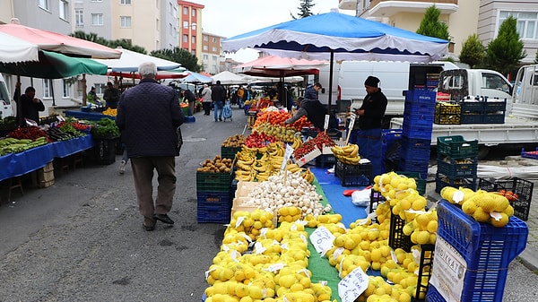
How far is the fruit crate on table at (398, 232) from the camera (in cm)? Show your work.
Edge pixels: (393, 214), (393, 249)
True span ≈ 25.8 cm
Span in pixels = 249 - 214 = 35 px
Focal length ≈ 410 px
Depth = focal length × true span / span in pixels = 410 × 25.8 / 35 = 302.2 cm
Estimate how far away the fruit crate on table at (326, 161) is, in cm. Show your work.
Edge pixels: (315, 161), (336, 161)
True span ≈ 33.3 cm
Span in pixels = 336 - 315 = 21 px
Depth = focal length × true span / span in pixels = 410 × 33.3 / 21 = 650.1 cm
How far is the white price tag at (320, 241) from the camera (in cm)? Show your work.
Edge pixels: (314, 230), (331, 248)
True span ≈ 20.3 cm
Span in pixels = √((331 - 314)² + (248 - 230)²) = 25 px
Depth = focal length × true span / span in pixels = 410 × 20.3 / 25 = 332.9 cm
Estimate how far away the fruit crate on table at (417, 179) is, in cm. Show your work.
Edge pixels: (397, 171), (424, 195)
True span ≈ 42.1 cm
Span in pixels = √((424 - 397)² + (195 - 171)²) = 36 px
Depth = focal length × true span / span in pixels = 410 × 42.1 / 36 = 479.5 cm
